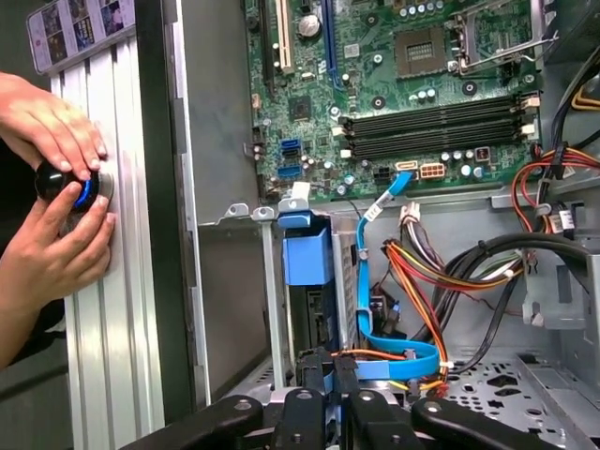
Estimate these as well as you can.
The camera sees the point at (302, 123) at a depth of 35.0 centimetres.
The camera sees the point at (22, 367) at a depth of 128.7 centimetres.
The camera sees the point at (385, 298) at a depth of 33.4 centimetres.
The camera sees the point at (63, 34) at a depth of 43.6 centimetres.
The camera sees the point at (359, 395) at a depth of 11.6 centimetres.
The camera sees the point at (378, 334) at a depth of 30.9 centimetres.
